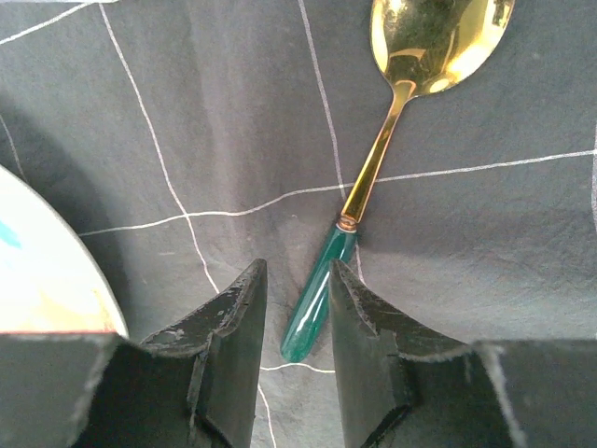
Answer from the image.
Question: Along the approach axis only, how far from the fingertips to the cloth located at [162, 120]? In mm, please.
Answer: Roughly 57 millimetres ahead of the tips.

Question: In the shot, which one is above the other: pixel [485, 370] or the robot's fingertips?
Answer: In the shot, the robot's fingertips are above pixel [485, 370].

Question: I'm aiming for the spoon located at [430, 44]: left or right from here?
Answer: The answer is right.

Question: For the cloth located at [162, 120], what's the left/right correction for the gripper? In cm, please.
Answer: It's 5.9 centimetres left.

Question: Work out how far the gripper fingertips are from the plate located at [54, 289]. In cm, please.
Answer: About 16.6 centimetres.

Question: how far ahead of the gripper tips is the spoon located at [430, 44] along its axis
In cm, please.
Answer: Something like 3.8 centimetres.

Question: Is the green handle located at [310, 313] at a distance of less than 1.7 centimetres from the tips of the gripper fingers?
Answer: No.

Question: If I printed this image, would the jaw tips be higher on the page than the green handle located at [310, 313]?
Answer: Yes.

